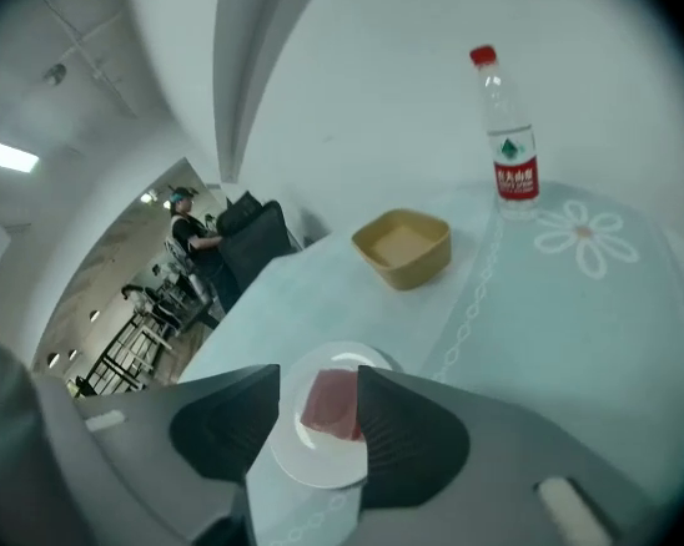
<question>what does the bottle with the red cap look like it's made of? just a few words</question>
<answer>clear plastic</answer>
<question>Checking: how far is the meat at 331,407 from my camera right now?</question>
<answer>15.5 cm.</answer>
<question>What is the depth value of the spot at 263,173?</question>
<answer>130.3 cm.</answer>
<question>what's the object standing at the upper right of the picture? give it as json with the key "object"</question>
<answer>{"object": "water bottle"}</answer>
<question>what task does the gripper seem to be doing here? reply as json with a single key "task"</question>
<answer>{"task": "reaching for the pinkish-red item on the white plate, maybe to pick it up"}</answer>
